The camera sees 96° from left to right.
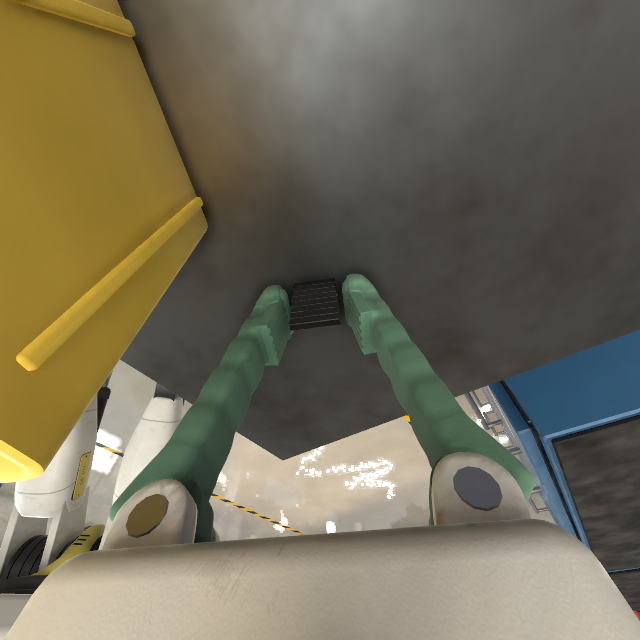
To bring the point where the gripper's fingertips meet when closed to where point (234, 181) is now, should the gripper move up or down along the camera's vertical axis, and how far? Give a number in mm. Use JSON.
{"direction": "up", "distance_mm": 57}

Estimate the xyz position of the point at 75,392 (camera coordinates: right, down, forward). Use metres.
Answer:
(-0.054, 0.016, 0.063)

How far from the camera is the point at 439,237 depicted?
15.7 centimetres

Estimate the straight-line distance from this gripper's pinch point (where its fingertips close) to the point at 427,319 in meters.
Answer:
0.075

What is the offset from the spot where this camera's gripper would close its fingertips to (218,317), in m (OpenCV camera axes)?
(-0.065, 0.008, 0.013)

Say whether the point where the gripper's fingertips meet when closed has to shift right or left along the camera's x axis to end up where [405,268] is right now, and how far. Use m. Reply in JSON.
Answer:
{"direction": "right", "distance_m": 0.051}

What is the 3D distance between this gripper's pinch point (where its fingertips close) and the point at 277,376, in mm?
79

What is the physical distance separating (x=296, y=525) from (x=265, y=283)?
134.05 inches

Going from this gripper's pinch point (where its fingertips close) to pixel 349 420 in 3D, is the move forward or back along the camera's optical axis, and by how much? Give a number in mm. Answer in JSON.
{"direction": "forward", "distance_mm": 88}

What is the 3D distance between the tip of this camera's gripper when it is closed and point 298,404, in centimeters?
11.0

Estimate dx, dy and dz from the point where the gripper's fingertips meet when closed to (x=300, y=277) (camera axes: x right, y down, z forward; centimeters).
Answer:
(-1.0, -1.6, -0.5)

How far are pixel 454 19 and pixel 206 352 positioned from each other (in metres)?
0.214

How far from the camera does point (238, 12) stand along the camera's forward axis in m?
0.104

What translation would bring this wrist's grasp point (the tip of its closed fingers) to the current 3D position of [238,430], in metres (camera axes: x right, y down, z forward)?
(-0.075, 0.113, 0.095)

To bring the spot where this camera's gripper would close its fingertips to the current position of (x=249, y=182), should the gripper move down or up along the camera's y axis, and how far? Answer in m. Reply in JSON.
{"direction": "up", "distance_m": 0.057}

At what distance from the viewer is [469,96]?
4.72 inches

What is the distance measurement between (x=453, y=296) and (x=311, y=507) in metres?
2.952

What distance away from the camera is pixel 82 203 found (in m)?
0.073

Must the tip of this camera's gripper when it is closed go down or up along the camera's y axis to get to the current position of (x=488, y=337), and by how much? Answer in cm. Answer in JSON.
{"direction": "down", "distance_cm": 2.1}

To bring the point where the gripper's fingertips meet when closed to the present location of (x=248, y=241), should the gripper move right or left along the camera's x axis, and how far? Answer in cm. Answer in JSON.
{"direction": "left", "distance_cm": 3.8}
